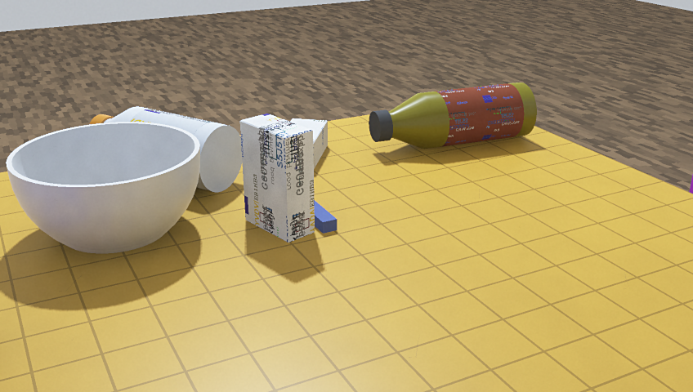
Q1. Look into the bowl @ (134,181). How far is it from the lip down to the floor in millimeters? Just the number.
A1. 59

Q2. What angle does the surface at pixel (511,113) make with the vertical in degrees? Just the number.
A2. 14

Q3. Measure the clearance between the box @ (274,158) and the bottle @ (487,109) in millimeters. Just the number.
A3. 153

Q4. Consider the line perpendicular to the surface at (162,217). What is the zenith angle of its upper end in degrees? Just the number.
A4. 66

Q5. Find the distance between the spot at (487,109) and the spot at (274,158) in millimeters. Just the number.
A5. 277

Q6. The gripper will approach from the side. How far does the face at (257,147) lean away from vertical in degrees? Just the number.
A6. 0

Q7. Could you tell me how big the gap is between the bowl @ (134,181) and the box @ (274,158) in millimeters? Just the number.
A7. 31

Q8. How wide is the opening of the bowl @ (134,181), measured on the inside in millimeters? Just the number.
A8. 131

